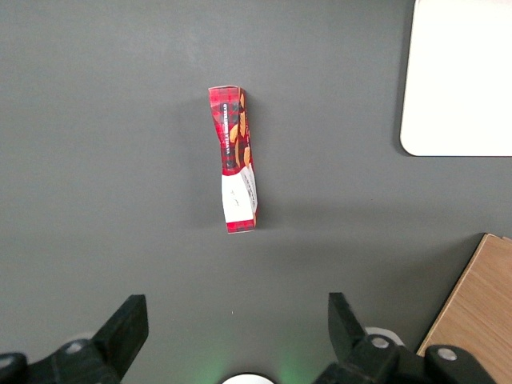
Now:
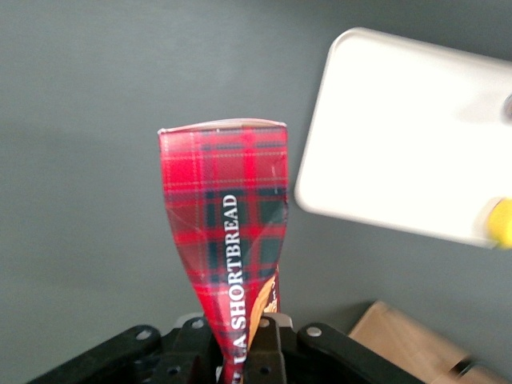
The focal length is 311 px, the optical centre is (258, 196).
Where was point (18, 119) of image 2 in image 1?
[151, 126]
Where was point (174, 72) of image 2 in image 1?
[277, 56]
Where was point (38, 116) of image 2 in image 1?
[168, 119]
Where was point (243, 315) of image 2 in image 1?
moved
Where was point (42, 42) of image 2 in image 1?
[165, 55]
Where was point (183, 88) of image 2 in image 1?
[287, 68]
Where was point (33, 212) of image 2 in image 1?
[171, 205]
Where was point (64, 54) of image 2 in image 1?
[184, 61]
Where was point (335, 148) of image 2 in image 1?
[430, 94]
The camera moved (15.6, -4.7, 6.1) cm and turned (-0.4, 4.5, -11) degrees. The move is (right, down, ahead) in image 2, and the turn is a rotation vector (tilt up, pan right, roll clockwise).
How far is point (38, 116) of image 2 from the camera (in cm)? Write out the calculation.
Same point in image 1: (168, 119)
Lens distortion: small
Corrected for the turn = (168, 119) rotated by (0.4, -4.5, 11) degrees = (158, 96)
Parallax in x = 158 − 38 = 120 px
Pixels from centre = 158 − 258 = -100 px
Depth = (focal length × move right − pixels from centre × move ahead) / parallax = (311 × 15.6 − (-100) × 6.1) / 120 = (4851.6 − (-610)) / 120 = 5461.6 / 120 = 45.5 cm
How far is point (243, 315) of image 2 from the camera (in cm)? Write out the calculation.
Same point in image 1: it moved, so can't triangulate
Depth by eye ≈ 9.6 cm
